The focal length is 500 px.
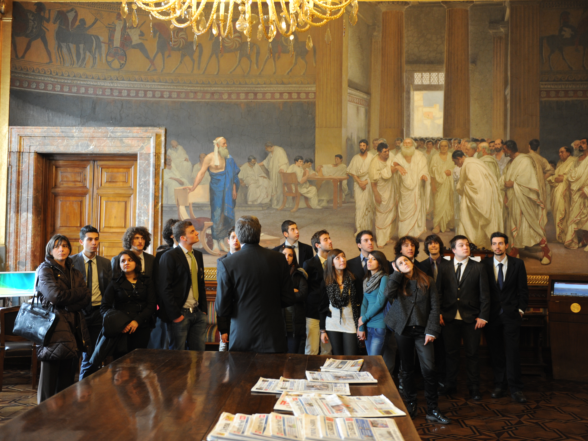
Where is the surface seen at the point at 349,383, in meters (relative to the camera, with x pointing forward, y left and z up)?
(2.53, -0.28, -0.83)

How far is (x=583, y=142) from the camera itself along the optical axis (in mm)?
6595

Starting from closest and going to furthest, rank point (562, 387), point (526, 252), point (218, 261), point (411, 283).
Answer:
point (218, 261) → point (411, 283) → point (562, 387) → point (526, 252)

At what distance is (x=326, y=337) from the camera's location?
15.5 feet

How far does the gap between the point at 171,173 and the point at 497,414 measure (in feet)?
16.5

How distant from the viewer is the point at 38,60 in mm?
7063

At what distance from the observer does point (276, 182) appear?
6938 millimetres

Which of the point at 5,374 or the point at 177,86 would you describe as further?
the point at 177,86

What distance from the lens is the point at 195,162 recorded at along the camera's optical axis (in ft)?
23.1

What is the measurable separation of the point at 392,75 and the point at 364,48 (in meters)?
0.56

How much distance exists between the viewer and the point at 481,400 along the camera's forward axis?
499 cm

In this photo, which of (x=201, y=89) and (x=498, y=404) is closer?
(x=498, y=404)

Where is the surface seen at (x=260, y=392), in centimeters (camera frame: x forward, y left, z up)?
(234, 16, -81)

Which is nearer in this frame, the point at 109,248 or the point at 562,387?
the point at 562,387

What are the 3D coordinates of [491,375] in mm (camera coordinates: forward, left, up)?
(6044, -2418, -1897)

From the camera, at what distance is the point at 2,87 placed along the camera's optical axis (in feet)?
23.0

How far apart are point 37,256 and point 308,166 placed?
159 inches

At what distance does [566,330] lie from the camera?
5824mm

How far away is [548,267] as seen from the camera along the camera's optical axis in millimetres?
6571

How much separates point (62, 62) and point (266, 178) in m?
3.34

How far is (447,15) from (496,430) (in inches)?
214

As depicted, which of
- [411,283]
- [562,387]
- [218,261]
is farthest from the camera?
[562,387]

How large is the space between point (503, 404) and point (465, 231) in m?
2.49
